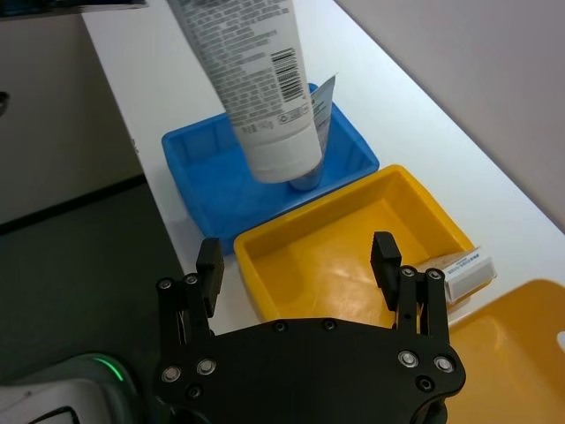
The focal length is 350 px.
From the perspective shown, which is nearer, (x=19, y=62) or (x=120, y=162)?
(x=19, y=62)

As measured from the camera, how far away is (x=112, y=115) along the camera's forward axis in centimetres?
97.5

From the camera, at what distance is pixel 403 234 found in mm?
473

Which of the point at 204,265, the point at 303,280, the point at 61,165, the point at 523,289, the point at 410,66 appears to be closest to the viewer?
the point at 204,265

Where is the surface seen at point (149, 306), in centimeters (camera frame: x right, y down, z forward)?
(-41.9, 29.9, 107.8)

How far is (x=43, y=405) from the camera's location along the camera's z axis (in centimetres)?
66.7

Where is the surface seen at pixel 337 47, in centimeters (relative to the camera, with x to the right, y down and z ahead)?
(10.8, -32.9, 69.1)

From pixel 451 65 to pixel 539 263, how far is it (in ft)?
1.093

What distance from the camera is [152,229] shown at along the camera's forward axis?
1.194 m

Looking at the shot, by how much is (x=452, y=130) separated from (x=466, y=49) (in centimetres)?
12.5

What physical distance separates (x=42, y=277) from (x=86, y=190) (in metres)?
0.317

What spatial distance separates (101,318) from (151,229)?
0.317 metres

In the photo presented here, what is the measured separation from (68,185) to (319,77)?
92.1 centimetres

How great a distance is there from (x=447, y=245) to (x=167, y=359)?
1.264ft

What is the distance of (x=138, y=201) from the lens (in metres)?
1.239

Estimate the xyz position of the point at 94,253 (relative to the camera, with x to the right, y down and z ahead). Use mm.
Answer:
(-639, 141, 1159)

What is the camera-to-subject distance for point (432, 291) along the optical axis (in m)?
0.146

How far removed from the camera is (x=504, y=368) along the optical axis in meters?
0.390

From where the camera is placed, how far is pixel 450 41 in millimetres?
546

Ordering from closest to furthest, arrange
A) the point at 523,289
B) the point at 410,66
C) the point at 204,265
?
the point at 204,265 → the point at 523,289 → the point at 410,66

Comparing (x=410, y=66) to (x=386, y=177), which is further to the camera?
(x=410, y=66)

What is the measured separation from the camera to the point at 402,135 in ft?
1.905

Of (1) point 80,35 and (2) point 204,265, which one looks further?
(1) point 80,35
